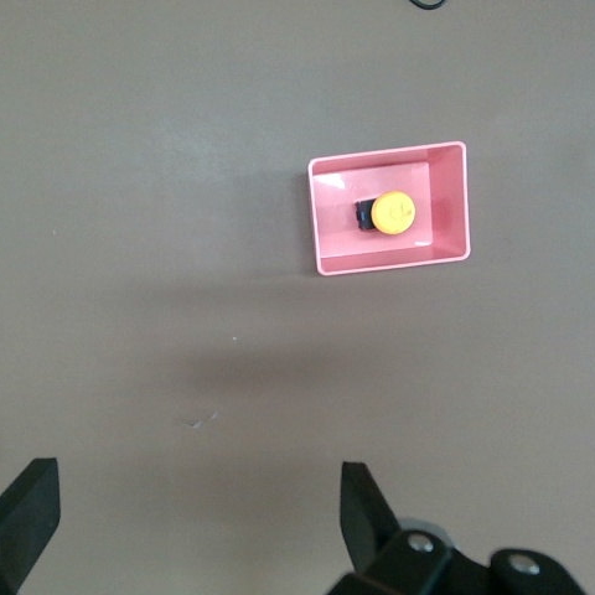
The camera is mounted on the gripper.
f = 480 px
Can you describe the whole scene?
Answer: A pink rectangular container sits on a grey surface, holding a round yellow item with a small black part beside it. Black gripper parts reach in from the bottom of the view, and a bit of a dark, curved object shows at the top edge.
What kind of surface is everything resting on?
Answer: It is a plain, smooth grey surface with a few faint marks.
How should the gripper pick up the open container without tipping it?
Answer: Grip one side wall and keep it level.
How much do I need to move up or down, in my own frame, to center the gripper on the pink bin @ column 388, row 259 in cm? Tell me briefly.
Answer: That's 6.2 centimetres up, gripper frame.
